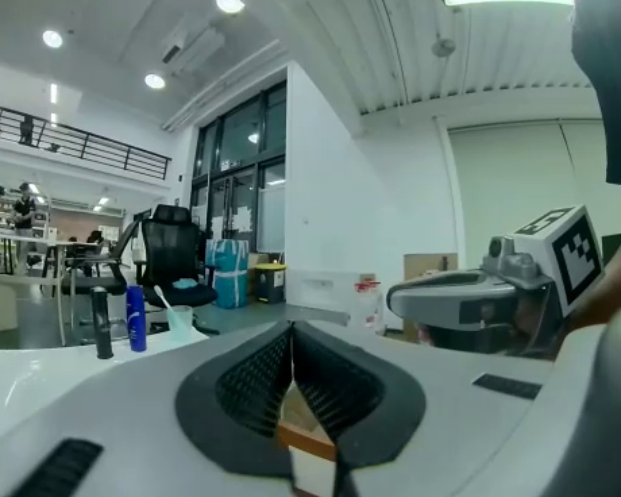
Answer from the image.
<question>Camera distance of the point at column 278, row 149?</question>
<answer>3.51 m</answer>
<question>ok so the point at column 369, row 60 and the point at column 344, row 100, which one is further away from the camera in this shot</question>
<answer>the point at column 344, row 100</answer>
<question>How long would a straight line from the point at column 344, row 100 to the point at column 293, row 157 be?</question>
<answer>1.33 m</answer>
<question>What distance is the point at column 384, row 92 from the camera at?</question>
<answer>1.97 m</answer>
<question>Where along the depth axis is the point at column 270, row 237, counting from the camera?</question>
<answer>3.70 m</answer>
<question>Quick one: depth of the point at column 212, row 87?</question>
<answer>3.56 m</answer>
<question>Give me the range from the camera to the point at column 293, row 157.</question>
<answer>3.06 m</answer>
